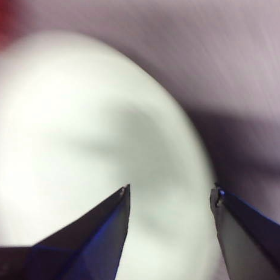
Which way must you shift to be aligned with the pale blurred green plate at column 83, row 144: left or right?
left

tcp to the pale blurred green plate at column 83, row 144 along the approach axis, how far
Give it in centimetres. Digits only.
9.1

